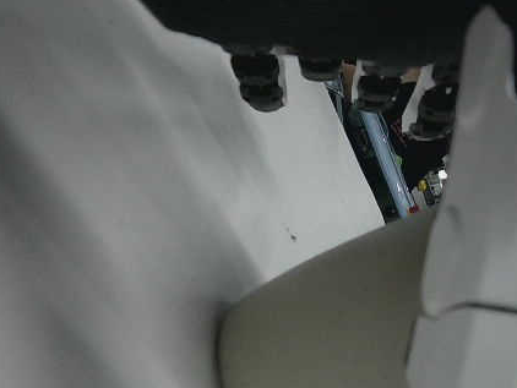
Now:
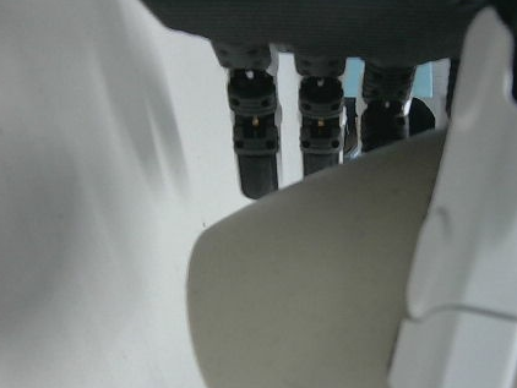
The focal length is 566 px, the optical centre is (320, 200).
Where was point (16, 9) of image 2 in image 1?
[87, 93]
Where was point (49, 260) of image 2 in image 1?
[201, 327]
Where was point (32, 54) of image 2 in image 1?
[115, 132]
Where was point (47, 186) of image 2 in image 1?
[173, 257]
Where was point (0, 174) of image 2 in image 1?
[138, 265]
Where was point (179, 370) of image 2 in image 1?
hidden
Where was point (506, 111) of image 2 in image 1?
moved
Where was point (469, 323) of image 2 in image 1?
moved
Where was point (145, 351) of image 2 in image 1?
hidden
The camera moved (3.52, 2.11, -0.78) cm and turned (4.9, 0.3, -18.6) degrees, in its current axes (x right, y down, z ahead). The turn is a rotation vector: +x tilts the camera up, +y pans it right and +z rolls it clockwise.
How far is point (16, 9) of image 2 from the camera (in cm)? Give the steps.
In image 1: (87, 93)
Lens distortion: small
Corrected for the turn = (87, 93) rotated by (-4.9, -0.3, 18.6) degrees = (126, 74)
Shift in x = 126 − 16 = 110 px
Pixels from centre = 126 − 320 = -194 px
Depth = (focal length × move right − pixels from centre × move ahead) / shift = (566 × 3.52 − (-194) × (-0.78)) / 110 = (1992.32 − 151.32) / 110 = 1841 / 110 = 16.7 cm
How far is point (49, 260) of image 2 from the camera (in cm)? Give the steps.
In image 1: (201, 327)
Lens distortion: small
Corrected for the turn = (201, 327) rotated by (-4.9, -0.3, 18.6) degrees = (153, 332)
Shift in x = 153 − 49 = 104 px
Pixels from centre = 153 − 320 = -167 px
Depth = (focal length × move right − pixels from centre × move ahead) / shift = (566 × 3.52 − (-167) × (-0.78)) / 104 = (1992.32 − 130.26) / 104 = 1862.06 / 104 = 17.9 cm
